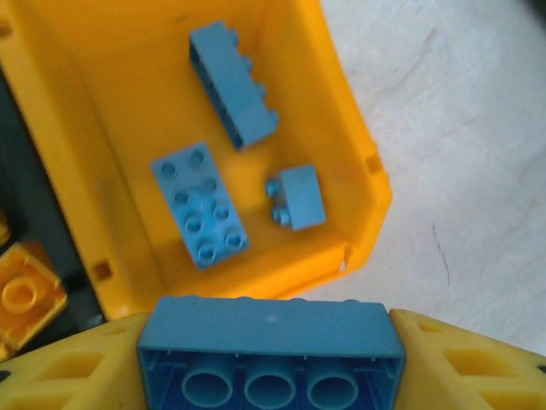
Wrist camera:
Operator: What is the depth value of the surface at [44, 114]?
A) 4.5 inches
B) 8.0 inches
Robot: A)
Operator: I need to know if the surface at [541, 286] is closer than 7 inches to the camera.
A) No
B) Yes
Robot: A)
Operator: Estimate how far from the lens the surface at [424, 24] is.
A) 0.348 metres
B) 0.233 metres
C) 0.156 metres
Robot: B)
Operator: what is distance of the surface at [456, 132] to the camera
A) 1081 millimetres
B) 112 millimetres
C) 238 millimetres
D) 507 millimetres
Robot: C)
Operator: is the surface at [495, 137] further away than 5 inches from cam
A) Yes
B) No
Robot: A)
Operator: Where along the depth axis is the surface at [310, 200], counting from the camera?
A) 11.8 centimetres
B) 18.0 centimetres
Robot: B)
